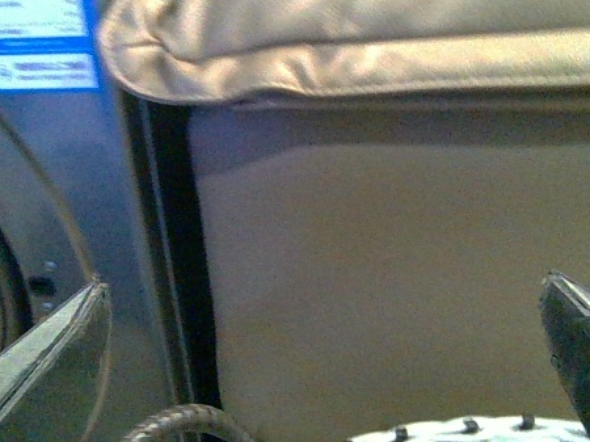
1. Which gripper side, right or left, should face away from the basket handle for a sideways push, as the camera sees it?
Right
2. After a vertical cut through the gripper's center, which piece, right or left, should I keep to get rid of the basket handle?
Right
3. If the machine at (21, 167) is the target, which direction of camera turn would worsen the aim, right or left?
Right
